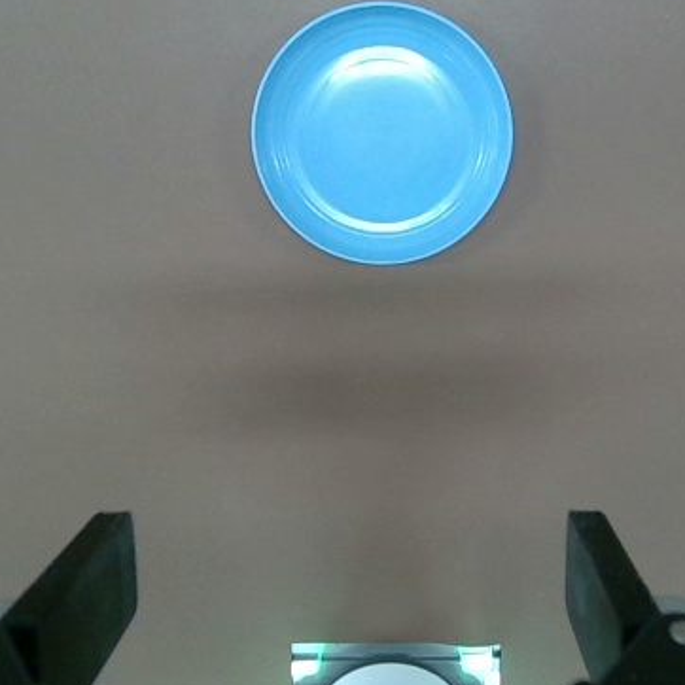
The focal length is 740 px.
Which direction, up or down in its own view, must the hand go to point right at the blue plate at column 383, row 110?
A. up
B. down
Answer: A
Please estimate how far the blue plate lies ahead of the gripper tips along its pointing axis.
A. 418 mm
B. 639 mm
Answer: A
